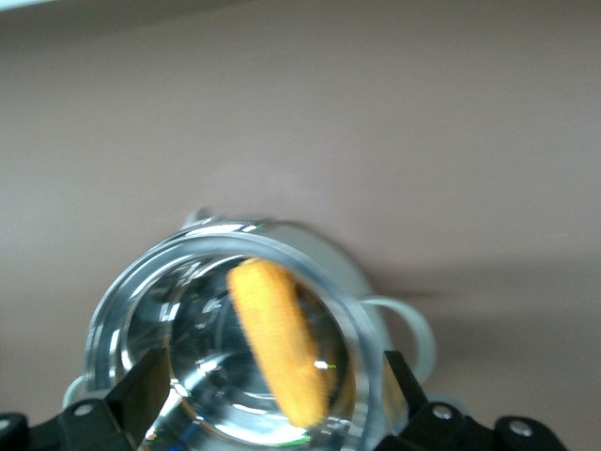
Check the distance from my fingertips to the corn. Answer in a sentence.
The gap from the gripper tips to the corn is around 13 cm.
